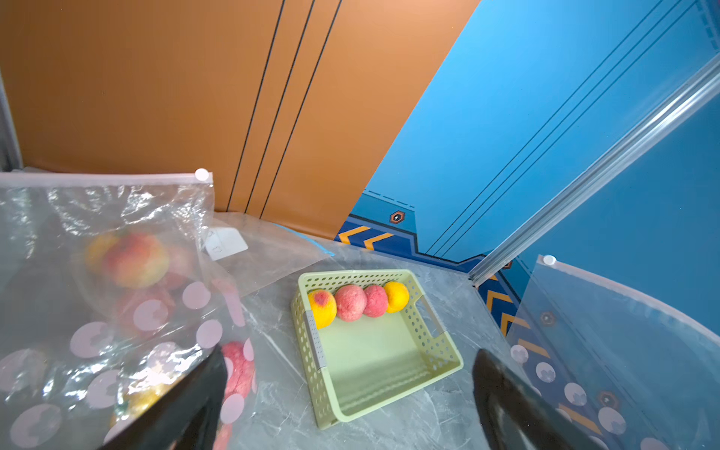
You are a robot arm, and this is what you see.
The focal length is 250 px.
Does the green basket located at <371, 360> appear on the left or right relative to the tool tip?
right
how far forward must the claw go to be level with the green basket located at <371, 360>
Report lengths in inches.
10
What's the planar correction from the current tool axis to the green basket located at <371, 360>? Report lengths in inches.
right: 1, then down: 14
